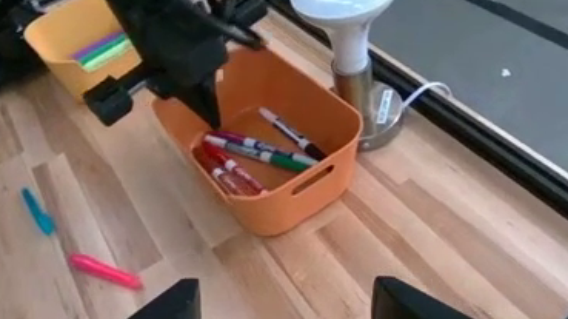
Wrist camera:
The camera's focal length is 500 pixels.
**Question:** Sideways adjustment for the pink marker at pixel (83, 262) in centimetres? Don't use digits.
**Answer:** Left by seventeen centimetres

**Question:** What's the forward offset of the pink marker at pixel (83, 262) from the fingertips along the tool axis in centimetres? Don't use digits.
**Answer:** Thirty-six centimetres

